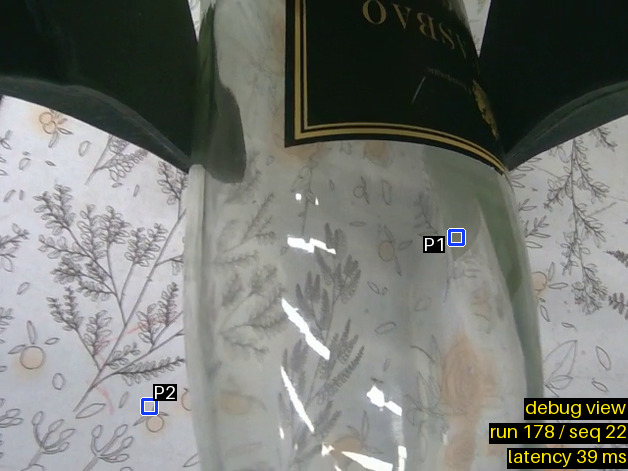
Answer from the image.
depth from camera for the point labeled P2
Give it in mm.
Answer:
176
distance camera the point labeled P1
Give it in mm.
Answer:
188
